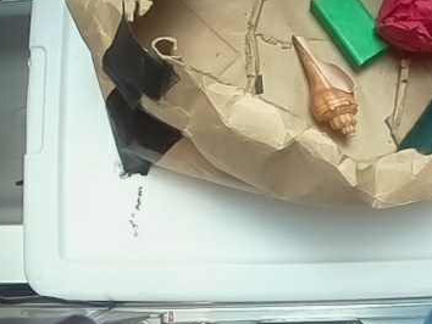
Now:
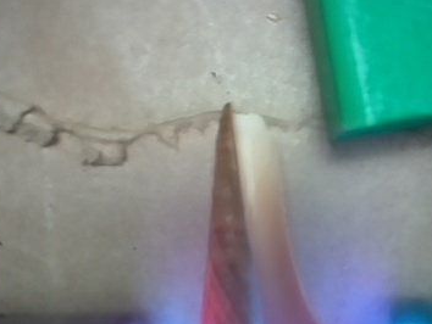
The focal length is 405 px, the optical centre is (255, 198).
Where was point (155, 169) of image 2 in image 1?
[278, 48]
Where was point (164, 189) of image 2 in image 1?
[280, 51]
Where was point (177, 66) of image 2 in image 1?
[281, 28]
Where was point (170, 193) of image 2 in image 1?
[281, 52]
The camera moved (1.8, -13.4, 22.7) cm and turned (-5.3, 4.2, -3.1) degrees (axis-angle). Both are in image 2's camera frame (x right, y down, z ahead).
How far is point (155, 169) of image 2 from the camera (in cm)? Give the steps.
Same point in image 1: (278, 48)
Lens distortion: small
Corrected for the turn = (278, 48) rotated by (5.3, -4.2, 3.1) degrees = (258, 5)
Shift in y = 5 - 169 = -164 px
Pixels from centre = 5 - 198 = -193 px
Depth = (focal length · move down - pixels from centre · move ahead) / shift = (405 · (-13.4) - (-193) · 22.7) / (-164) = (-5427 - (-4381.1)) / (-164) = -1045.9 / (-164) = 6.4 cm
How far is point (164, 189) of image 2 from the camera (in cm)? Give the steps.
Same point in image 1: (280, 51)
Lens distortion: small
Corrected for the turn = (280, 51) rotated by (5.3, -4.2, 3.1) degrees = (260, 8)
Shift in y = 8 - 189 = -181 px
Pixels from centre = 8 - 198 = -190 px
Depth = (focal length · move down - pixels from centre · move ahead) / shift = (405 · (-13.4) - (-190) · 22.7) / (-181) = (-5427 - (-4313)) / (-181) = -1114 / (-181) = 6.2 cm
